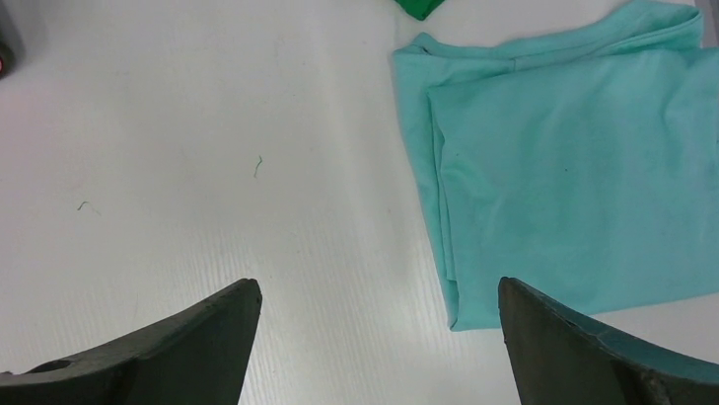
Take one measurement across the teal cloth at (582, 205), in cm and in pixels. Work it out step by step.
Physical size ≈ 21.4 cm
Edges: (555, 34), (599, 312)
Apparent size = sqrt((599 - 555)^2 + (312 - 34)^2) = 281 px
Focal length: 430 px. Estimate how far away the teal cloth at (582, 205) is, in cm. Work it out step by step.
Distance = focal length * physical size / apparent size = 430 * 21.4 / 281 = 32.7 cm
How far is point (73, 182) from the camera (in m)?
0.319
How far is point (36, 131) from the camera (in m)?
0.316
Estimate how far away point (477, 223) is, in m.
0.315
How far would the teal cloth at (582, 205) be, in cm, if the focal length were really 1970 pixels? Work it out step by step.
Distance = focal length * physical size / apparent size = 1970 * 21.4 / 281 = 150.0 cm
